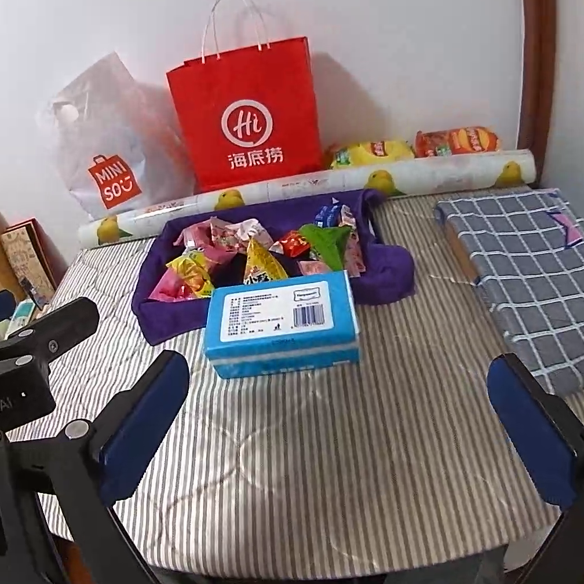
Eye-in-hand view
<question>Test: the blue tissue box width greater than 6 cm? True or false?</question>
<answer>true</answer>
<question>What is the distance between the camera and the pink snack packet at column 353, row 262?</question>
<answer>~46.3 cm</answer>
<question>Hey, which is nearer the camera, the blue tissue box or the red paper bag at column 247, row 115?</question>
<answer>the blue tissue box</answer>
